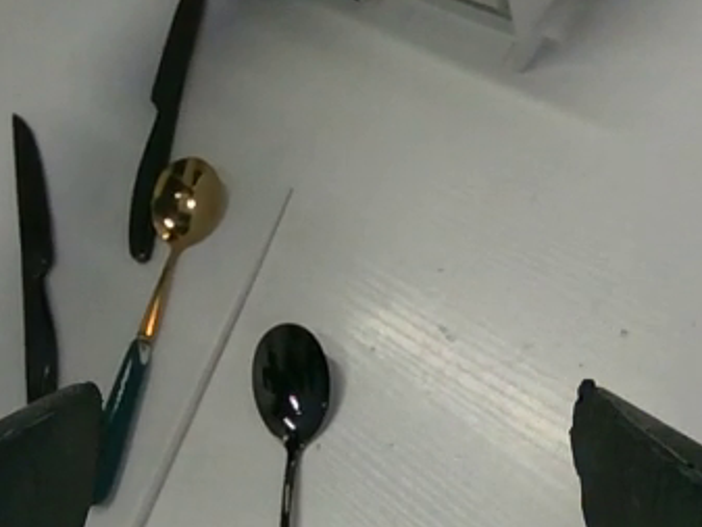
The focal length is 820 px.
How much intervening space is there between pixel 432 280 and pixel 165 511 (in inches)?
6.48

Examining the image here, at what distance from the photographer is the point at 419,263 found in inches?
15.29

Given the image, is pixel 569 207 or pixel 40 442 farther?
pixel 569 207

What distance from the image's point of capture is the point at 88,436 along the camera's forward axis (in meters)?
0.142

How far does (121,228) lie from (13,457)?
1.163ft

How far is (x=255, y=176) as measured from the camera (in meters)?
0.440

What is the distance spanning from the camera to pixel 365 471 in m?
0.354

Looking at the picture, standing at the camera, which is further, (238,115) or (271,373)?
(238,115)

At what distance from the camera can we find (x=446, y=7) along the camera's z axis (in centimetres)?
44.2

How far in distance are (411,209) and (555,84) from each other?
0.309ft

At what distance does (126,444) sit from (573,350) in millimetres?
218

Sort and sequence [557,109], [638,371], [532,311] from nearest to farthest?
[638,371]
[532,311]
[557,109]

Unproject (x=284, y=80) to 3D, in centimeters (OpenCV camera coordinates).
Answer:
(-3.7, -10.2, 46.1)

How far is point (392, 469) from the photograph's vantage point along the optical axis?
351 millimetres

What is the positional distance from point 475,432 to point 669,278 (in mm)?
106

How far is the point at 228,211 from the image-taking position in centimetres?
43.7

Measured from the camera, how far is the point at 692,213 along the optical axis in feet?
1.169

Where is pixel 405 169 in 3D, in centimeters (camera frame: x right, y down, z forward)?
(2.7, -4.7, 41.2)

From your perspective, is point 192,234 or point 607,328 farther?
point 192,234

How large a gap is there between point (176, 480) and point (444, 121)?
219mm

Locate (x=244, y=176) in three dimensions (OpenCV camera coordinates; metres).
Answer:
(-0.057, -0.047, 0.442)

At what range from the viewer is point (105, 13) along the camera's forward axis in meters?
0.533

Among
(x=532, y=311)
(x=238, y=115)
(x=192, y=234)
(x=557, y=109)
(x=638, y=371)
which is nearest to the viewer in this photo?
(x=638, y=371)
